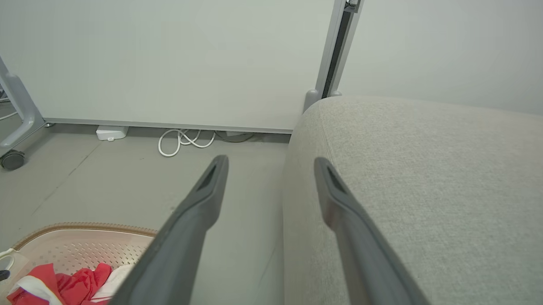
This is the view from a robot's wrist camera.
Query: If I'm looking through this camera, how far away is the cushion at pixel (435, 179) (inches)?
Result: 9.3in
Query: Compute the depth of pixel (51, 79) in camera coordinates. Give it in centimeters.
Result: 64.7cm
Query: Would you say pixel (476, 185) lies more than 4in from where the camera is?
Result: Yes
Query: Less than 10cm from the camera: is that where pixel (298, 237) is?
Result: No
